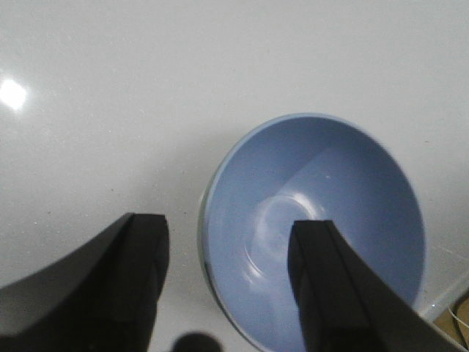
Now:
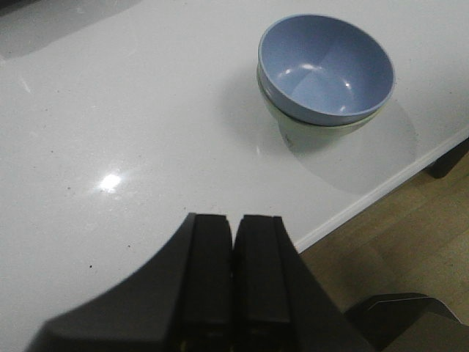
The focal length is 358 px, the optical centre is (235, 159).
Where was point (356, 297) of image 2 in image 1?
hidden
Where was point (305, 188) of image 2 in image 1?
out of view
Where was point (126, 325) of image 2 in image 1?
on the gripper
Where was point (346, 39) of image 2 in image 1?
[344, 145]
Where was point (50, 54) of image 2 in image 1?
out of view
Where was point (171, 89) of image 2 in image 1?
[38, 204]
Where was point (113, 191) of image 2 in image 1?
out of view
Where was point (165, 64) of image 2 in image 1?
[26, 146]
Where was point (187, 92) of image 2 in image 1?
[71, 208]
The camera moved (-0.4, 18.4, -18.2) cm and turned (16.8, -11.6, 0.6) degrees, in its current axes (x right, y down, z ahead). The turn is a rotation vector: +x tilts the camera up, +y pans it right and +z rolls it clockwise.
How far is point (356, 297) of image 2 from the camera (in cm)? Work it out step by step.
In image 1: hidden, so can't triangulate
Depth by eye ≈ 101.2 cm
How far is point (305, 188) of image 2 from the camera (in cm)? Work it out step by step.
In image 1: out of view, so can't triangulate
Depth by eye ≈ 36.0 cm
